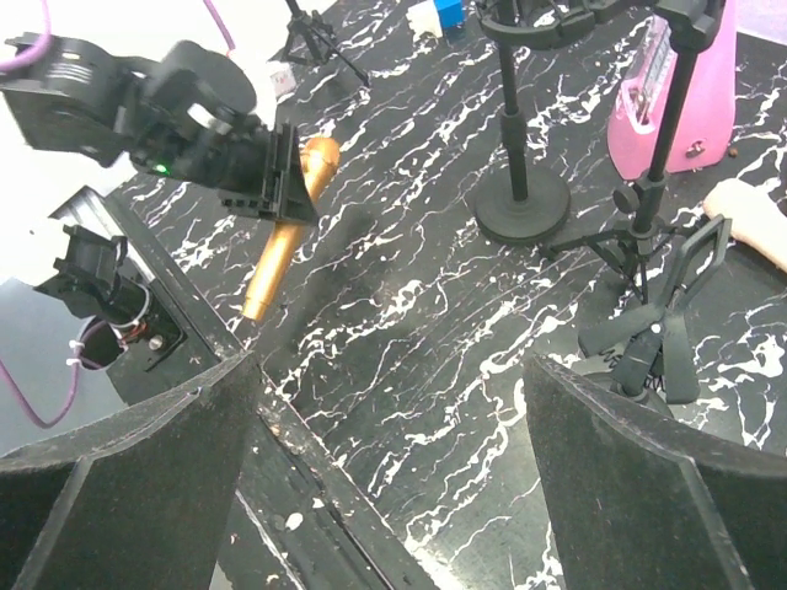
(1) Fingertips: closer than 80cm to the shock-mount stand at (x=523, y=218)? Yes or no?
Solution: yes
